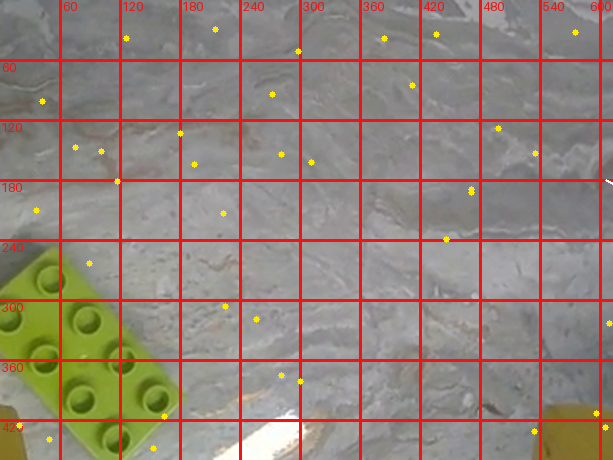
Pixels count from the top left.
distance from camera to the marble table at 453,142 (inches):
13
